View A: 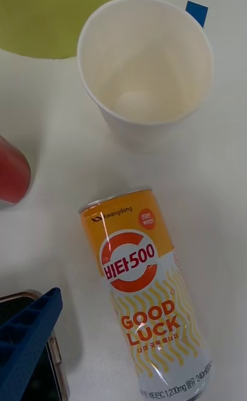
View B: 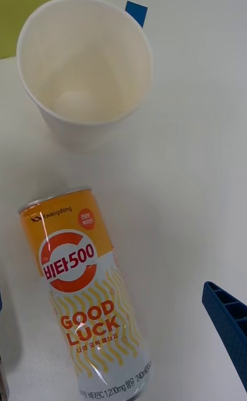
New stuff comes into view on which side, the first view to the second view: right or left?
right
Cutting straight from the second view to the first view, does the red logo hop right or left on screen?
right
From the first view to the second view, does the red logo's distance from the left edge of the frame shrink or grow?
shrink
